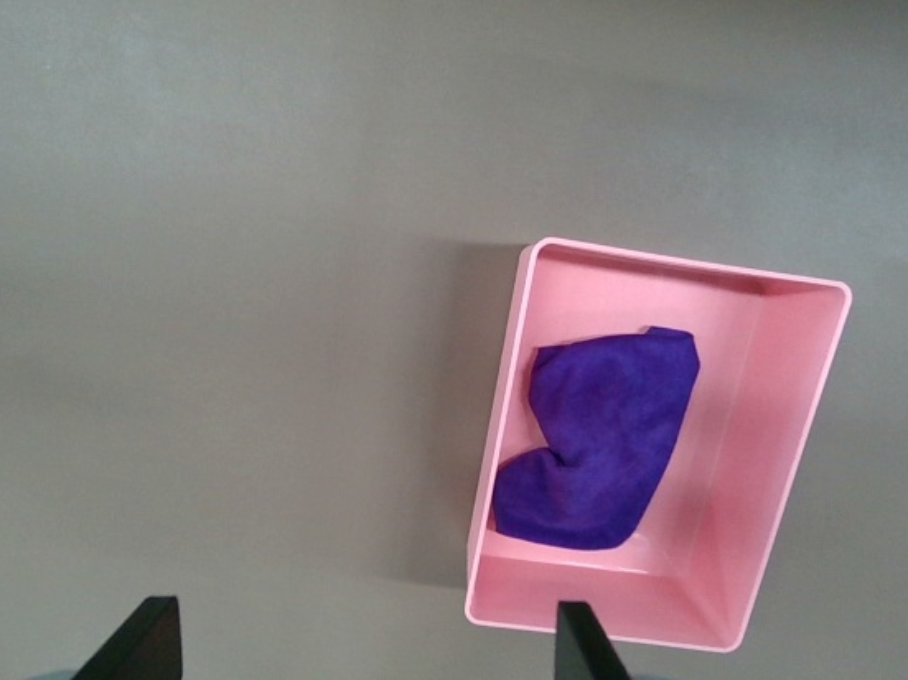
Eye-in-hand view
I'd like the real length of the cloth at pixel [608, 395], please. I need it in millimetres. 211 mm.
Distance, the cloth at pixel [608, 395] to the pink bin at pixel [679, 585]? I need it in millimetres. 221 mm.
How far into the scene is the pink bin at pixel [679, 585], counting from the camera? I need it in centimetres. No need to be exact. 63 cm.
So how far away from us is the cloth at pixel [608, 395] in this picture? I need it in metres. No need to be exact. 0.56 m.
